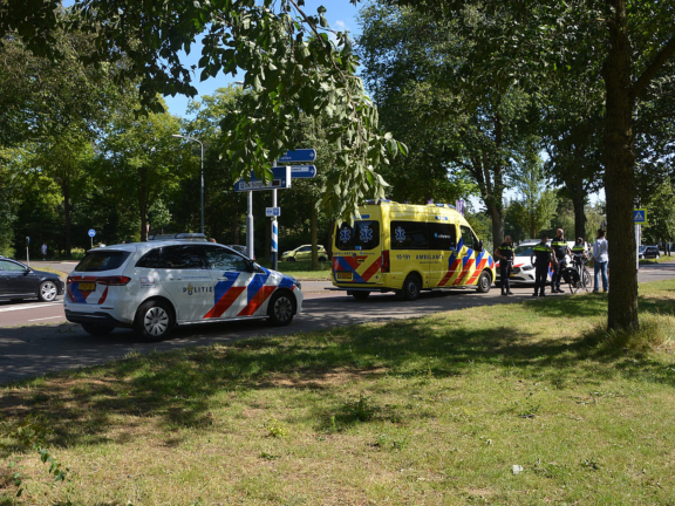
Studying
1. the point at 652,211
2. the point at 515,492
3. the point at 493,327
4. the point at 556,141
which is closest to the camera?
the point at 515,492

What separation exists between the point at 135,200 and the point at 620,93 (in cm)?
5652

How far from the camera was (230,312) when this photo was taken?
10.9m

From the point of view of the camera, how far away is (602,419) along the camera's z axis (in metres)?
5.24

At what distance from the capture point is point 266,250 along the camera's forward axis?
48.4m

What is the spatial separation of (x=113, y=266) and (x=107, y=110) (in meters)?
15.9

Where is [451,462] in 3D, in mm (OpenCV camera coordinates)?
(778, 1424, 4279)

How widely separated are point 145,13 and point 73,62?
15.0 meters

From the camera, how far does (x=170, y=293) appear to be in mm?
9996

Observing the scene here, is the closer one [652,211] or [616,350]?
[616,350]

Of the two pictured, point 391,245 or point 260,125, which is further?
point 391,245

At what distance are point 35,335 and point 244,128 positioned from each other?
7.63 meters

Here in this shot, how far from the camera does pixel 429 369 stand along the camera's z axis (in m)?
7.34

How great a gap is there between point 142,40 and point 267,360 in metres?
4.05

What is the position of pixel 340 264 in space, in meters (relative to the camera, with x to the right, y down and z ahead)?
(0.08, 0.29, 16.59)

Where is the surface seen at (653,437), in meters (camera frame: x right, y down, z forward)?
(2.39, 1.40, 4.74)

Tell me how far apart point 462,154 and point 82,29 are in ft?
82.5

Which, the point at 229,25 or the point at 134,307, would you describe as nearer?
the point at 229,25

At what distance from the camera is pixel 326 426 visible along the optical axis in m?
5.22

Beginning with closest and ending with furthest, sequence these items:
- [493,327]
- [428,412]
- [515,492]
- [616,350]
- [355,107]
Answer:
1. [515,492]
2. [355,107]
3. [428,412]
4. [616,350]
5. [493,327]

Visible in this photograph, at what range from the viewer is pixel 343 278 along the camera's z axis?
16.7 metres

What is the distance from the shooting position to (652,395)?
19.9 feet

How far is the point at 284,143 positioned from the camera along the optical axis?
532cm
